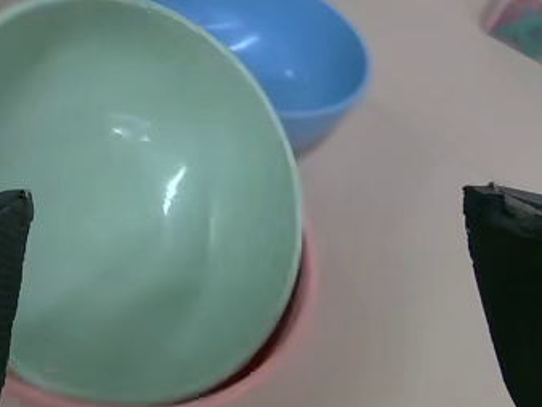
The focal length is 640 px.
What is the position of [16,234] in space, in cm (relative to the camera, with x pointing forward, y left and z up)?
(9.3, 3.8, -0.5)

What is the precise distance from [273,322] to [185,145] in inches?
3.13

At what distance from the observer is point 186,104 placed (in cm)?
24.3

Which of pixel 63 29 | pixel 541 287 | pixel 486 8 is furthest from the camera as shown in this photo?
pixel 486 8

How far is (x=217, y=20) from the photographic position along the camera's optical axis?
1.147 ft

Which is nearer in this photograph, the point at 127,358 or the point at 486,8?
the point at 127,358

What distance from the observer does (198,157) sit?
9.83 inches

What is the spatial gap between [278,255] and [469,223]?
127mm

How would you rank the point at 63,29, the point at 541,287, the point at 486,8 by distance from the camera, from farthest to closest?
1. the point at 486,8
2. the point at 63,29
3. the point at 541,287

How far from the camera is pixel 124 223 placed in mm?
243

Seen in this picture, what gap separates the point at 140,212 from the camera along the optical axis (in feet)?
0.81

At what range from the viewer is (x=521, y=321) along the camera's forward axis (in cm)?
8.9

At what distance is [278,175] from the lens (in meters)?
0.24

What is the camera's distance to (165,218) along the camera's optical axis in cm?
24.9

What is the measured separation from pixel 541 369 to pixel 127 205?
0.603 feet

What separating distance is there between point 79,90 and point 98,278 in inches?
2.72

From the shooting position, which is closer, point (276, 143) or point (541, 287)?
point (541, 287)

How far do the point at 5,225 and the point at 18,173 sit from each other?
136 millimetres

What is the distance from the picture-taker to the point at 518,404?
0.09 metres

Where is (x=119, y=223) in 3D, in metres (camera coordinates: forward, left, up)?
(0.242, 0.058, -0.008)

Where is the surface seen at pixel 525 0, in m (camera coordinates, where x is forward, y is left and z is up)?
(0.492, -0.191, 0.154)

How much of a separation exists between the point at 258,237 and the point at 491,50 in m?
0.34
